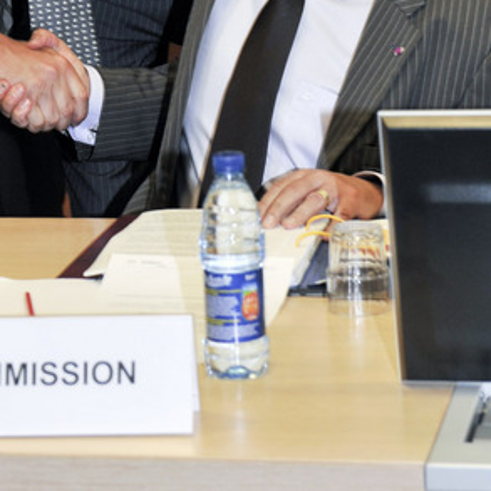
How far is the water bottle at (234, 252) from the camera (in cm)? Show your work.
Edge pixels: (228, 151), (236, 379)
Physical size ≈ 22.6 cm
Apparent size = √((236 − 228)² + (379 − 151)²) = 228 px
Focal length ≈ 2800 px
Distance from the camera = focal length × physical size / apparent size = 2800 × 22.6 / 228 = 277.5 cm
